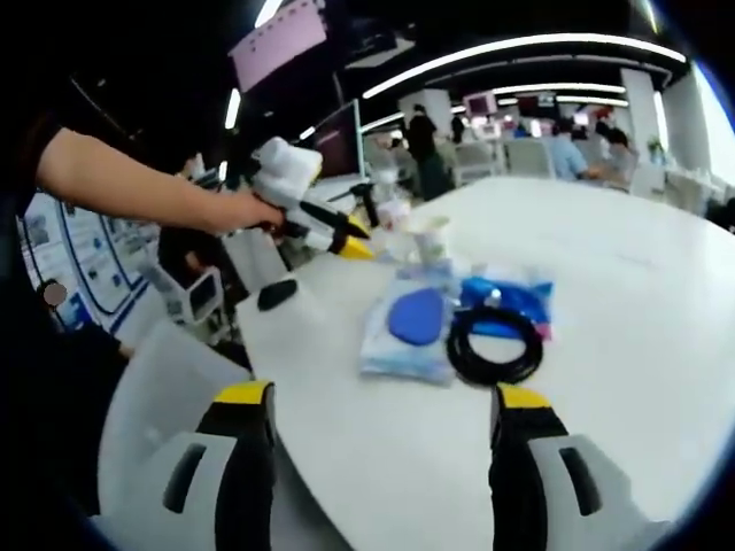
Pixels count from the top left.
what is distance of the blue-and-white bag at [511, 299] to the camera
27.0 centimeters.

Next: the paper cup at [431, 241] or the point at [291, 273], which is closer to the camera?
The paper cup at [431, 241].

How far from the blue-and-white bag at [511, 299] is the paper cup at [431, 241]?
16.2 centimeters.

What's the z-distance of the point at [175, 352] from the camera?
22.2 centimeters.

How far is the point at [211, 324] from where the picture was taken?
144.8 centimeters.

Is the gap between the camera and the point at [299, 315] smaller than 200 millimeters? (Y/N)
N.

